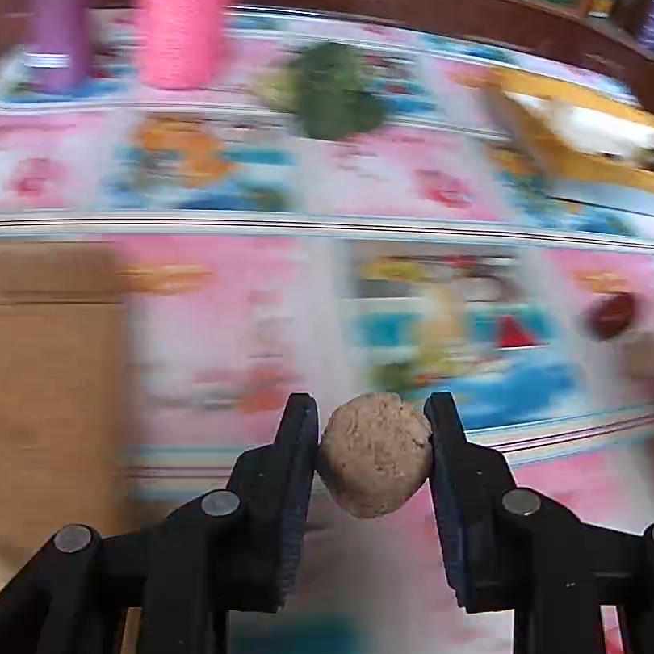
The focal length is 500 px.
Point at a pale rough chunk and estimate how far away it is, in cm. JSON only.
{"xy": [375, 449], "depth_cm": 10.0}
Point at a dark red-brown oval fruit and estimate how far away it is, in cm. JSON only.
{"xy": [613, 314], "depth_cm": 27.7}
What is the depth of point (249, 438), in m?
0.200
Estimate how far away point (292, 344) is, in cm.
23.9
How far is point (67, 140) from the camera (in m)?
0.314
